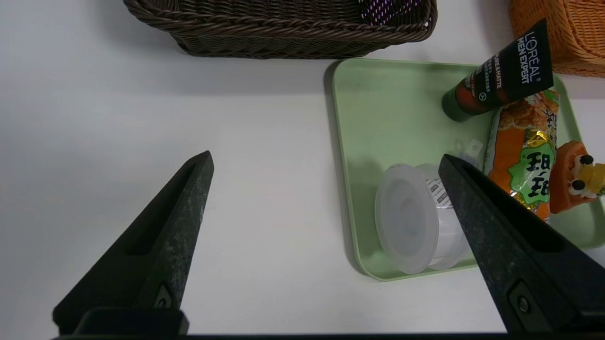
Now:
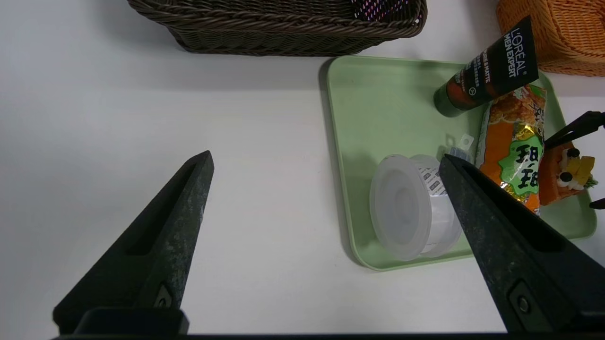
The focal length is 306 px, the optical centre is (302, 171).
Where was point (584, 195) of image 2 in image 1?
[596, 204]
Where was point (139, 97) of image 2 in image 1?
[140, 102]
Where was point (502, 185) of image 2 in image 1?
[511, 193]
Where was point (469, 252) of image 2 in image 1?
[472, 260]
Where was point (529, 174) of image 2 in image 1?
[540, 183]
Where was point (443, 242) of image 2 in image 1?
[450, 255]
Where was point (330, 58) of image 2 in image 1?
[336, 61]
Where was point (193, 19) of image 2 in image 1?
[195, 25]
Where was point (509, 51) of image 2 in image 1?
[523, 56]
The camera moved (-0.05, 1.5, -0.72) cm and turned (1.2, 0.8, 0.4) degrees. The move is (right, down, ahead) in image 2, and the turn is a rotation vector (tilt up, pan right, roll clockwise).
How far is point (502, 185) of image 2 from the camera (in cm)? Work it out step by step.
Match in image 1: (511, 193)
Lens distortion: small
With the camera's turn undone = (511, 193) rotated by (-1.2, -0.8, -0.4) degrees = (505, 198)
Parallax in y = 198 - 185 = 13 px
Pixels from centre = 198 - 171 = 27 px
Depth = (focal length * move down - pixels from centre * move ahead) / parallax = (306 * 1.5 - 27 * (-0.72)) / 13 = (459 - (-19.44)) / 13 = 478.44 / 13 = 36.8 cm
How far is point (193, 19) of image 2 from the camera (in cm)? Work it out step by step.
Match in image 1: (195, 25)
Lens distortion: small
With the camera's turn undone = (195, 25) rotated by (-1.2, -0.8, -0.4) degrees = (190, 33)
Parallax in y = 33 - 19 = 14 px
Pixels from centre = 33 - 171 = -138 px
Depth = (focal length * move down - pixels from centre * move ahead) / parallax = (306 * 1.5 - (-138) * (-0.72)) / 14 = (459 - 99.36) / 14 = 359.64 / 14 = 25.7 cm
